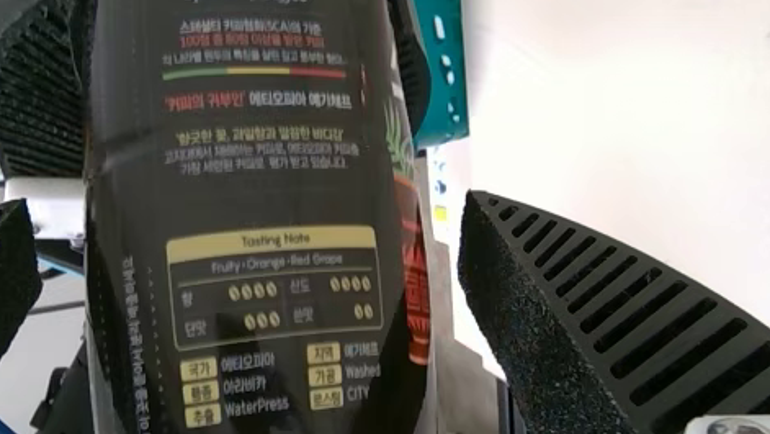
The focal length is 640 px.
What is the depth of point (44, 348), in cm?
235.0
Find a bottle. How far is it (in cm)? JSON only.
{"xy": [262, 377], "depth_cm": 9.6}
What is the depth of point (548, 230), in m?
0.098
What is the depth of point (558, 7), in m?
0.389
